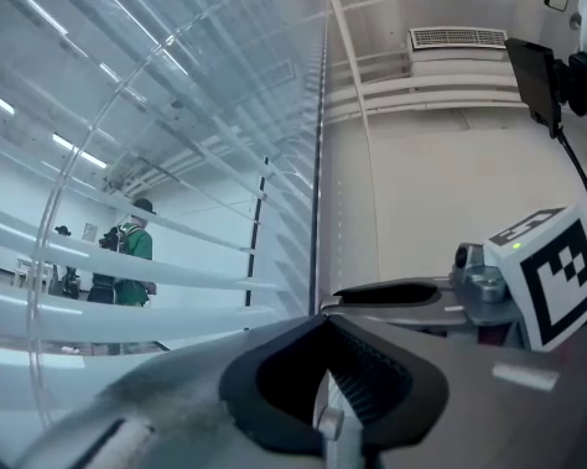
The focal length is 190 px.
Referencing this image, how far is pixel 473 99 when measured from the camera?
2.998ft

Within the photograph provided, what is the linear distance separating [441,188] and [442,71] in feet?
3.320

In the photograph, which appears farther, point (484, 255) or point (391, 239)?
point (391, 239)

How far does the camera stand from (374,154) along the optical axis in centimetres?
149.6

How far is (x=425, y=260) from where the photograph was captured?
114.8 centimetres

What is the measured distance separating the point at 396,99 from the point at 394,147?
436 mm

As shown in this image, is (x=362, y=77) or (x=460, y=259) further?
(x=362, y=77)

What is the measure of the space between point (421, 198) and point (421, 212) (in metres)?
0.120

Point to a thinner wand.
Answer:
[342,457]

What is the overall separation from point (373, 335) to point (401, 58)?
2.122 m

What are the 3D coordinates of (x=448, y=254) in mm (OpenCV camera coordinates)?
(1117, 170, 1085)

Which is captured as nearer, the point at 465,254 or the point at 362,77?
the point at 465,254

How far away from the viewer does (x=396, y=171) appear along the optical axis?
54.24 inches

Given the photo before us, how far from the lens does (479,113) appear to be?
1136 mm

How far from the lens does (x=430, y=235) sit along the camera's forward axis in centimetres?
116.5

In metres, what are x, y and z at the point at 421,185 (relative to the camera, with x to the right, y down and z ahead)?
(1.038, -0.394, 1.268)

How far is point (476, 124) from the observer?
1.145 metres

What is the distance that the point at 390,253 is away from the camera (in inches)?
49.29
